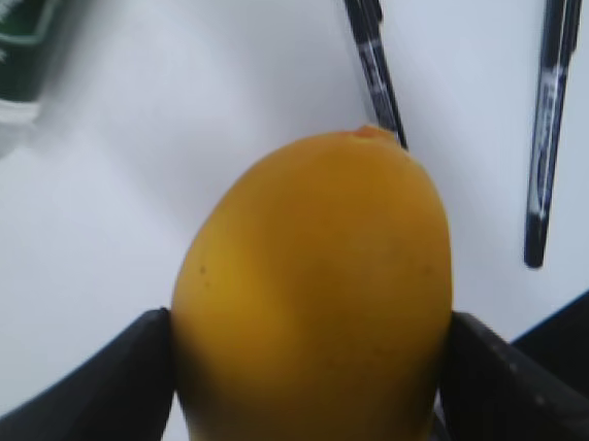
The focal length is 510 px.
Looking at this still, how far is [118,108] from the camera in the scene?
215mm

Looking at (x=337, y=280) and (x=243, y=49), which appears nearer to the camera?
(x=337, y=280)

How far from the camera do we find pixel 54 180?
223mm

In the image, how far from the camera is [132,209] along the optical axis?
0.23 metres

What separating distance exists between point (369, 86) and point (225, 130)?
65mm

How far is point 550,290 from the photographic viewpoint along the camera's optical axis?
0.26m

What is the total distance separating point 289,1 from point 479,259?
0.495 ft

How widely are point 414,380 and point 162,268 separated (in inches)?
6.43

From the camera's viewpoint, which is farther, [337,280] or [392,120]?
[392,120]

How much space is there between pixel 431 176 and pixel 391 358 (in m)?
0.16

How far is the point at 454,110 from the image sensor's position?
0.23 m

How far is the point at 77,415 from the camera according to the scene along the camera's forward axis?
76mm

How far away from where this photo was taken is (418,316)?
9.8 cm

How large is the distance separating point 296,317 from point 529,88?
0.619 ft

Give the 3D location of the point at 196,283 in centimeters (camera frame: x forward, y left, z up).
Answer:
(10.2, 2.0, -1.3)

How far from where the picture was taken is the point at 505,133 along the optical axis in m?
0.23

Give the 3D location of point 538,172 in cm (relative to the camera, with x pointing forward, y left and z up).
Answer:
(23.5, -11.3, 2.2)

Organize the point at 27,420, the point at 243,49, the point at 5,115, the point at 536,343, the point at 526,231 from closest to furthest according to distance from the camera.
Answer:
the point at 27,420 → the point at 5,115 → the point at 243,49 → the point at 526,231 → the point at 536,343

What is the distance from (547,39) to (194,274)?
0.19 meters

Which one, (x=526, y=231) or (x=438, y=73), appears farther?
(x=526, y=231)

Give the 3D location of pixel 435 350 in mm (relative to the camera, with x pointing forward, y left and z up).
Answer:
(105, -29, -27)

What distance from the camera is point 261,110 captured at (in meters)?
0.22

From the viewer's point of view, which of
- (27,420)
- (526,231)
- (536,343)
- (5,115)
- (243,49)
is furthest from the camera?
(536,343)
